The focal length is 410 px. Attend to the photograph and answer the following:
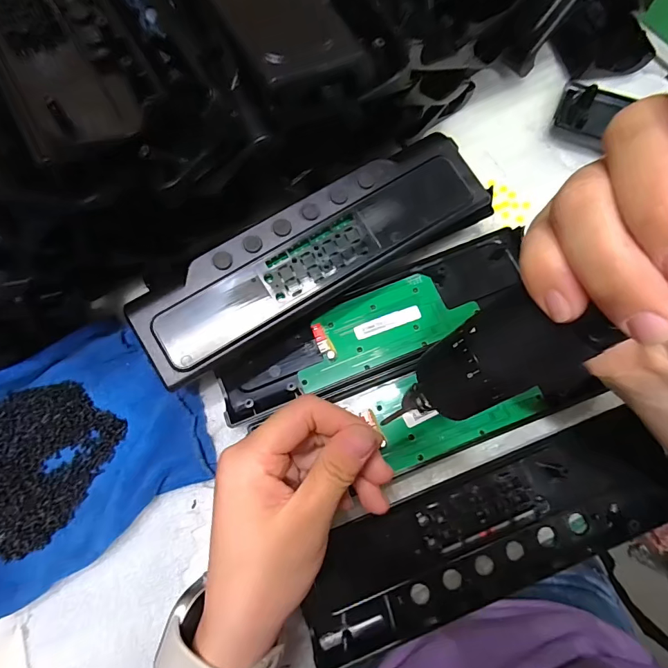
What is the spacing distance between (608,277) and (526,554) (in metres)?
0.221

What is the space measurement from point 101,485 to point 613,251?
1.025 feet

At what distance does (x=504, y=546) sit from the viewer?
0.259 metres

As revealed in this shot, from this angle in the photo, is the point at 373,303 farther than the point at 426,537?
Yes

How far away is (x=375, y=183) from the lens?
275 mm

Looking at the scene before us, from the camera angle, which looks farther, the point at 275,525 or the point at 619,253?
the point at 275,525

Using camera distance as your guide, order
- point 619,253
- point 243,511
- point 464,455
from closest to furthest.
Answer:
1. point 619,253
2. point 243,511
3. point 464,455

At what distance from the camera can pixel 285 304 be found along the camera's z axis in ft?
0.841

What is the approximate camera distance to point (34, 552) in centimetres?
26.6

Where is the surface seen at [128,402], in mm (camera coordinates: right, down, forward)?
(-148, 49, 294)

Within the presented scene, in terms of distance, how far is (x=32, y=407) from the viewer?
0.293 m

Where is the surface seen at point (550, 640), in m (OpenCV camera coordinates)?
(0.172, 0.245, 0.326)

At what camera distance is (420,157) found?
0.923 ft

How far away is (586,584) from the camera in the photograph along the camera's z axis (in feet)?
1.356

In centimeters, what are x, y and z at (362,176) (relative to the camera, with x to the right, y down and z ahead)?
(2.0, -10.7, 27.8)

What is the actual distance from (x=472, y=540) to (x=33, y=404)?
1.040 ft

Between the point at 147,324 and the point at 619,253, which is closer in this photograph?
the point at 619,253

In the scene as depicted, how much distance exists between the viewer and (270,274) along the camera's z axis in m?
0.259

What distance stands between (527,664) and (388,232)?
1.090 feet

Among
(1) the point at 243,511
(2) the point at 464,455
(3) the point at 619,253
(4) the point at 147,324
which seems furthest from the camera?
(2) the point at 464,455

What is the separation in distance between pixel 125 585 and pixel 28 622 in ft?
0.204

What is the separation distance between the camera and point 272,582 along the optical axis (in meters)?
0.175

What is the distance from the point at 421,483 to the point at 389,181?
0.203 meters
